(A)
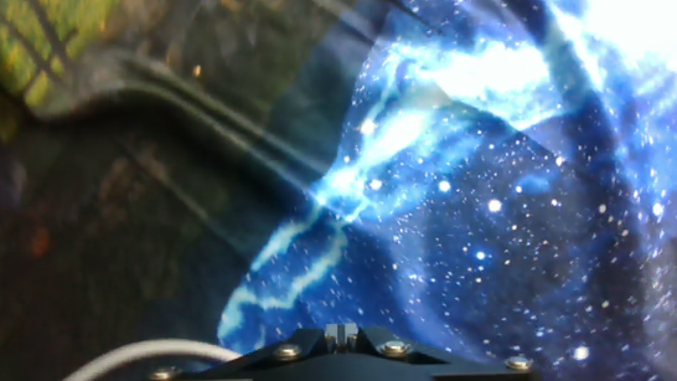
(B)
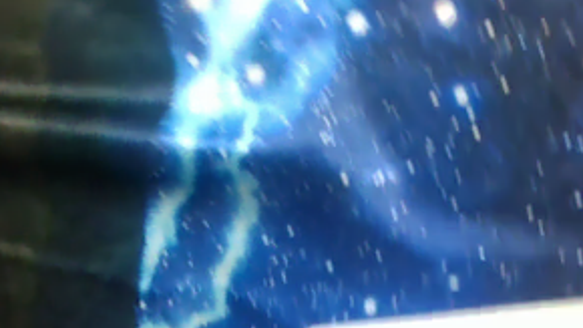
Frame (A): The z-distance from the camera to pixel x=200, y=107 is 44.8 cm.
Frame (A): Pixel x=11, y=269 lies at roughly 44.6 cm from the camera.
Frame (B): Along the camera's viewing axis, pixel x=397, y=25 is 40.1 cm out.
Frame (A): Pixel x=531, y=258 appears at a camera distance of 39.8 cm.
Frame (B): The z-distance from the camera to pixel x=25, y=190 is 42.4 cm.
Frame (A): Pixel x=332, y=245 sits 41.6 cm from the camera.
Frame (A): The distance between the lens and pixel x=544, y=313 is 39.0 cm.
